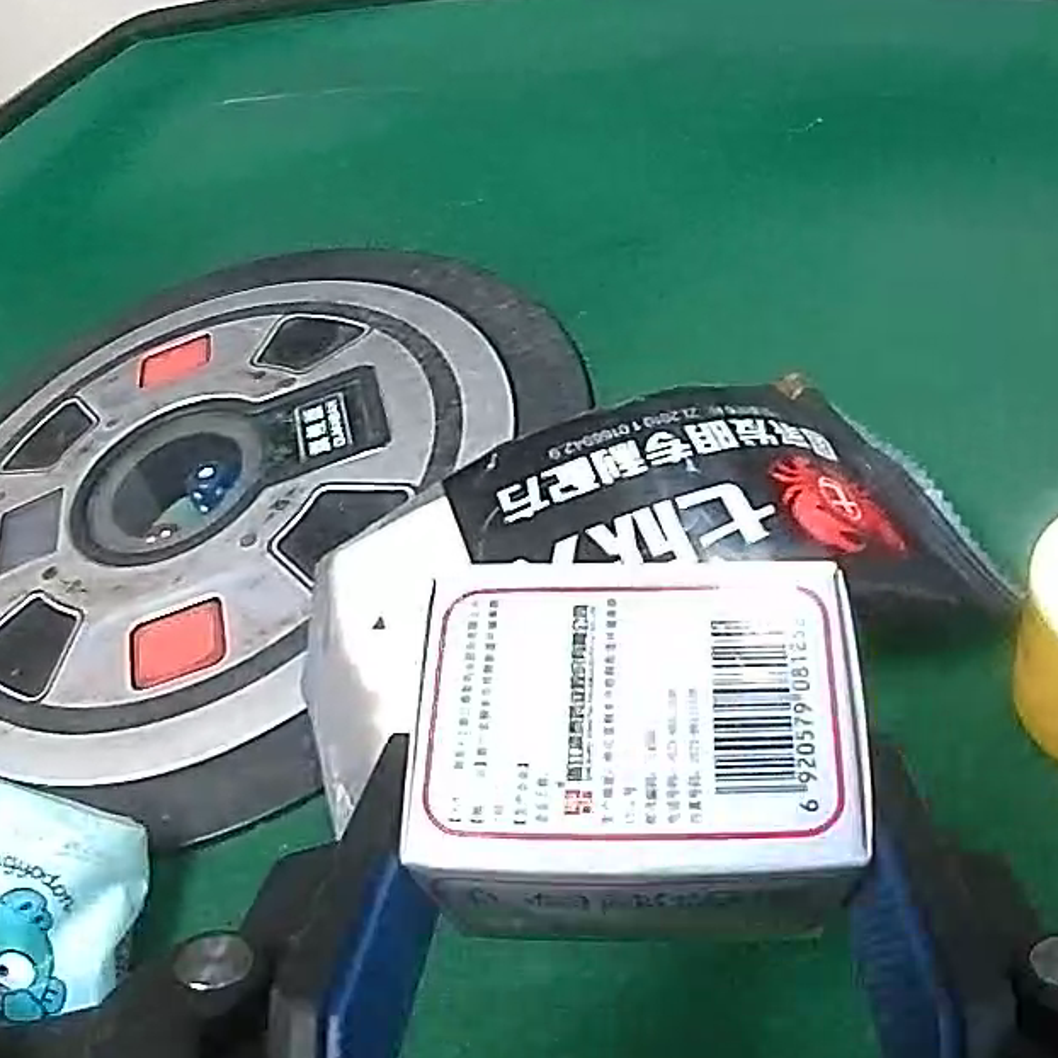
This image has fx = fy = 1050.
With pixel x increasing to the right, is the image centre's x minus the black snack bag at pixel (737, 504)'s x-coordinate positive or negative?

negative

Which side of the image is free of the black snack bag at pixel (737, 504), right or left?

left

